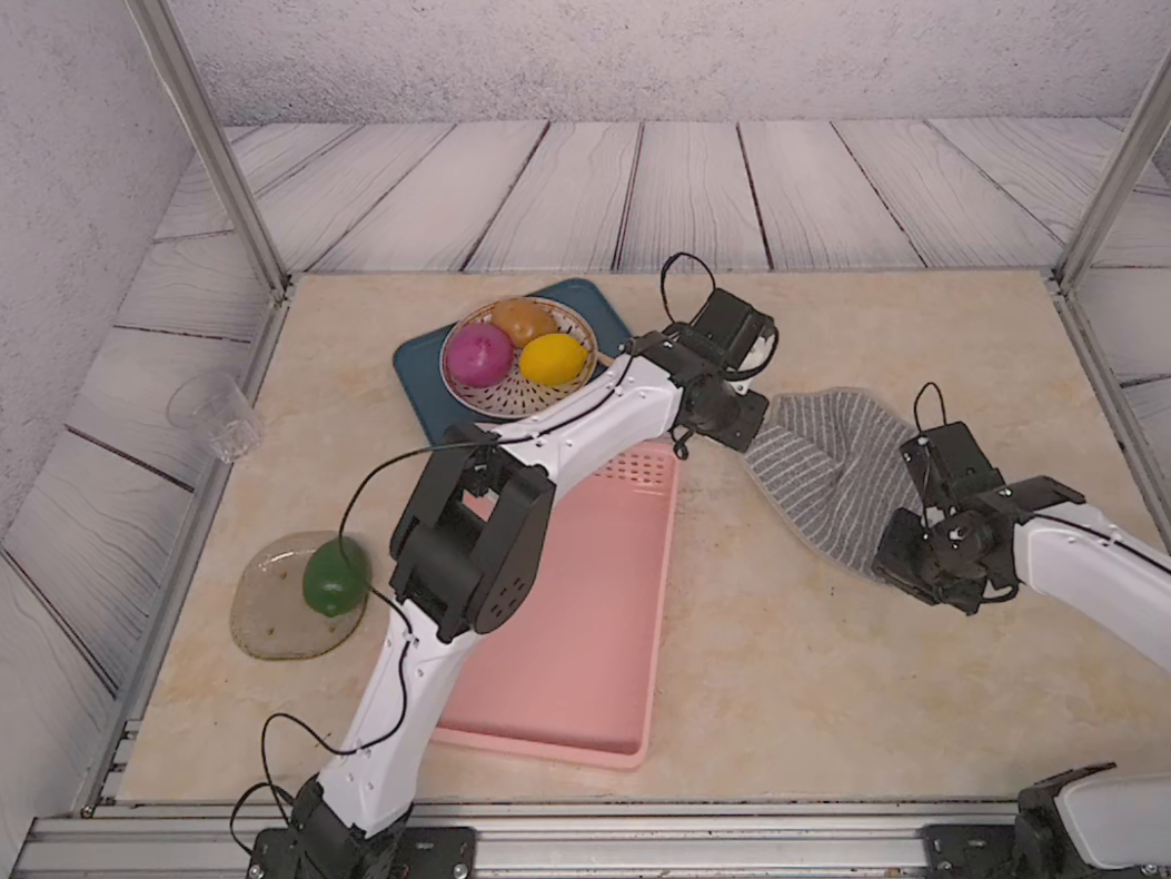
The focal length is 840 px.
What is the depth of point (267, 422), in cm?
107.1
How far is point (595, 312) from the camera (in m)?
1.186
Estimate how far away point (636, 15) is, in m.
0.978
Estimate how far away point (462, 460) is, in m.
0.581
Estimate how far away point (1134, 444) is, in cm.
110.0
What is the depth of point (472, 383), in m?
1.078
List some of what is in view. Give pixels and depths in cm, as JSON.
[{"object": "brown toy fruit", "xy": [524, 319], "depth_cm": 111.5}, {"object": "clear plastic cup", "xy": [214, 405], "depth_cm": 104.8}, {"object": "yellow toy lemon", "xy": [556, 358], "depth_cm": 108.0}, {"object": "purple toy fruit", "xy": [477, 354], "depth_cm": 105.7}, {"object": "aluminium base rail", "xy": [448, 867], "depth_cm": 74.6}, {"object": "clear glass plate", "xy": [273, 615], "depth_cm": 89.5}]
